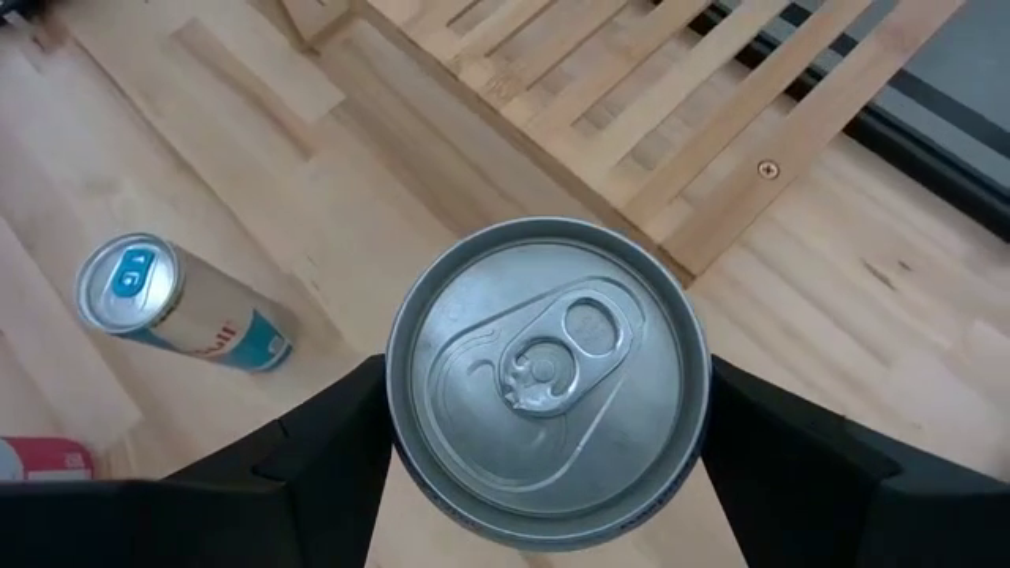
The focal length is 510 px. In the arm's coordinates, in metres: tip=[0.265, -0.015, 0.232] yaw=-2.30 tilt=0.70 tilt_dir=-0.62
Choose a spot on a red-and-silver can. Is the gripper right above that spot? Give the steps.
Red-and-silver can: at (37, 458)
Going straight down, the gripper lands at: (549, 374)
Error right in the picture ≈ -0.315 m
Error up in the picture ≈ -0.018 m
Picture right, in the arm's axes = (cos(yaw), sin(yaw)) = (cos(-2.30), sin(-2.30)) = (-0.666, -0.746)
Picture up, in the arm's axes = (-sin(yaw), cos(yaw)) = (0.746, -0.666)
Move = error right × picture right + error up × picture up = -0.315 × (-0.666, -0.746) + (-0.018) × (0.746, -0.666) = (0.196, 0.247) m
Target = tip + move = (0.265, -0.015) + (0.196, 0.247) = (0.461, 0.232) m
Distance to move = √(0.196² + 0.247²) = 0.315 m
Lined up (within 0.02 m)? 0.315 ≥ 0.02, so no
